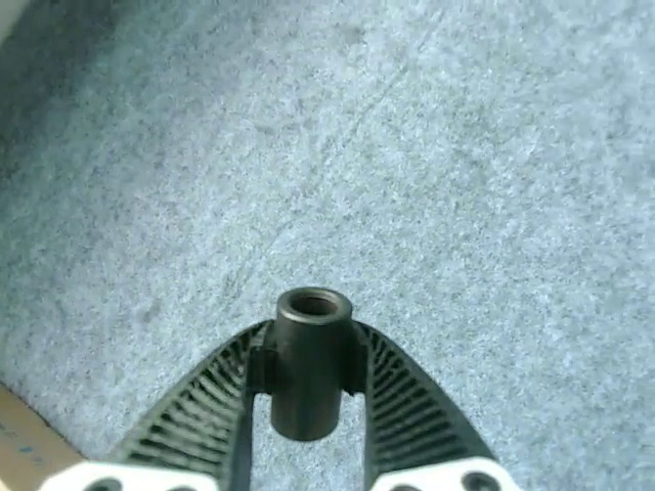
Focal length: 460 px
Input: Give an estimate of the distance between the black cylindrical sleeve at column 309, row 361 and pixel column 71, row 463. Roughly is fine.
Output: 21 cm.
Input: How far does pixel column 567, row 298 sit from pixel column 515, row 181? Roughly is fine.
Output: 6 cm.
Input: At what distance from the camera does pixel column 515, row 181 appear? Roughly is fine.
Output: 22 cm.
Input: For this image, is pixel column 516, row 160 less than 55 cm away from the camera?
Output: Yes.
Input: How far is the black cylindrical sleeve at column 309, row 361 from me, looking through this camera? Roughly is fine.
Output: 11 cm.
Input: How much distance lies between pixel column 516, row 160 and pixel column 407, row 439, point to point? Roughly is fine.
Output: 17 cm.
Input: For this image, determine the depth of pixel column 407, row 439. Roughly is fine.
Output: 8 cm.
